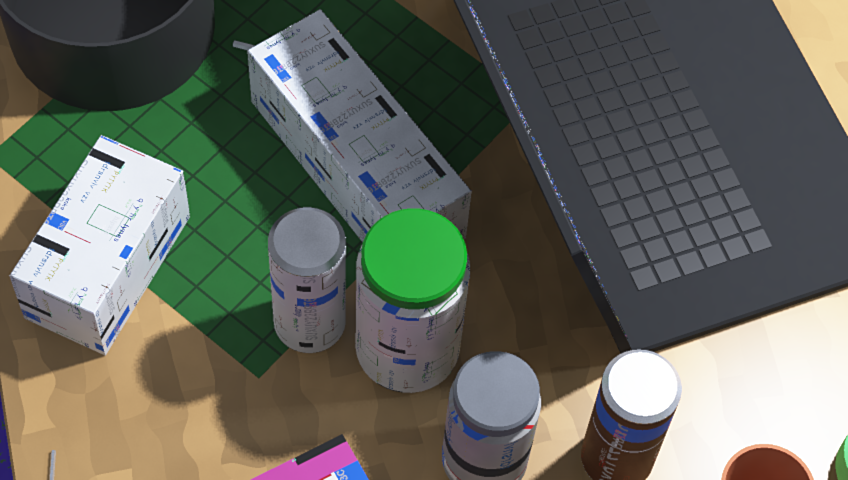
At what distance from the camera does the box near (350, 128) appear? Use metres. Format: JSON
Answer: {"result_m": 1.39}
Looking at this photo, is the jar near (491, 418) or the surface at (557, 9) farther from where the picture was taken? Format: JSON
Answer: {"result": "surface at (557, 9)"}
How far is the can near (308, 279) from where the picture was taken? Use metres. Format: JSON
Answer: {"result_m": 1.28}
